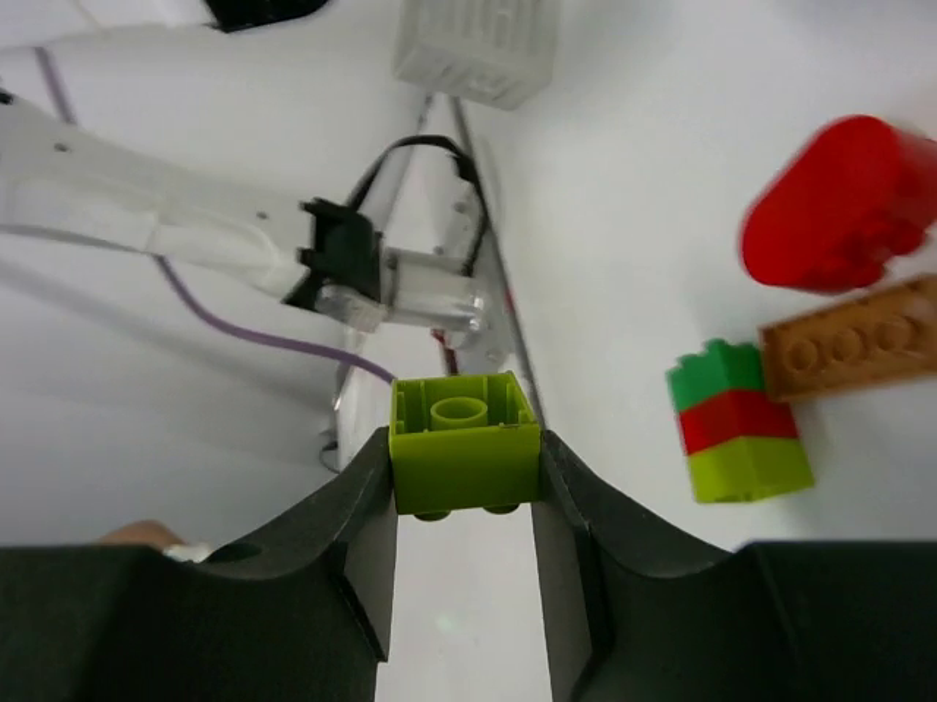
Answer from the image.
- the green lego at (463, 430) aperture needed: 33 millimeters
- true distance the yellow-green brick at (747, 468) to the green lego at (463, 430): 133 millimeters
